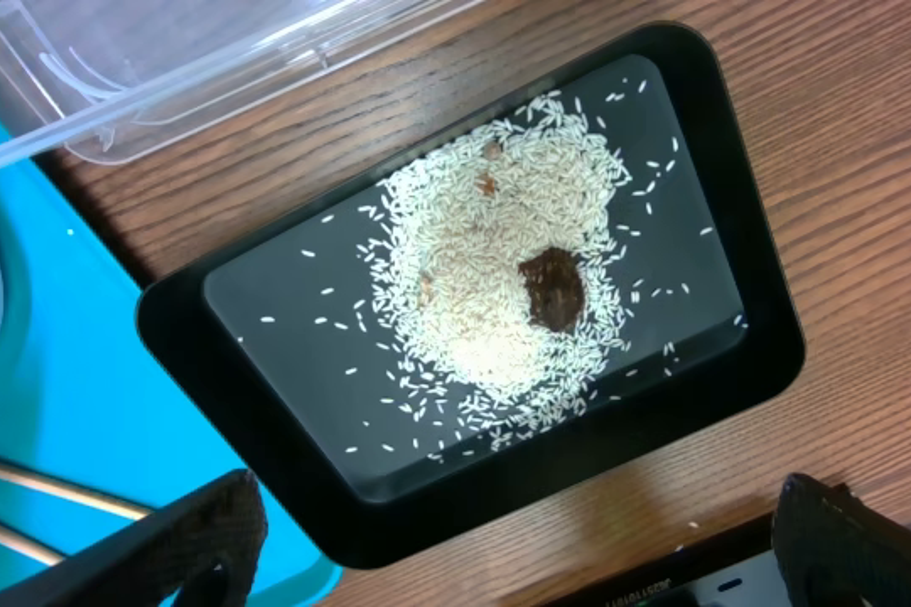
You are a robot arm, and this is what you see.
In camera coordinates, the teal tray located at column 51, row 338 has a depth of 11 in.
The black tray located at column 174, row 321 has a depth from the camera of 10 in.
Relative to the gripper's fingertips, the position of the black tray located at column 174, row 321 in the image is higher.
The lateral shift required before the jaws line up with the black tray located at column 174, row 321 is 6 in to the left.
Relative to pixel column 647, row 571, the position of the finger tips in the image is higher.
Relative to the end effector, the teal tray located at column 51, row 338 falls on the left.
